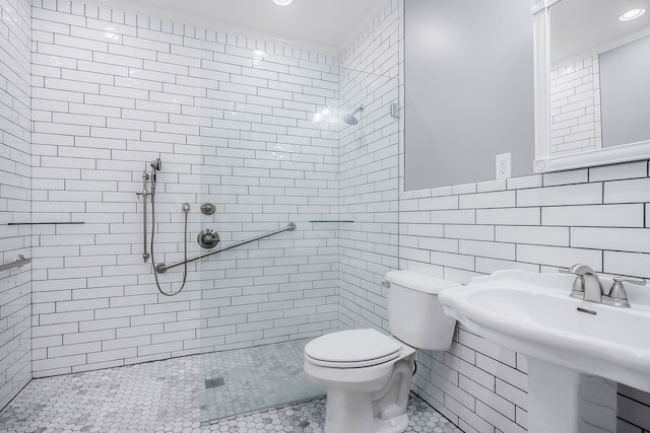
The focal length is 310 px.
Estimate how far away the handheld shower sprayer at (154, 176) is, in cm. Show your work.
Edges: (154, 159), (154, 193)
True span ≈ 24.7 cm
Apparent span = 193 - 159 = 34 px
Distance = focal length * true span / apparent span = 310 * 24.7 / 34 = 225.2 cm
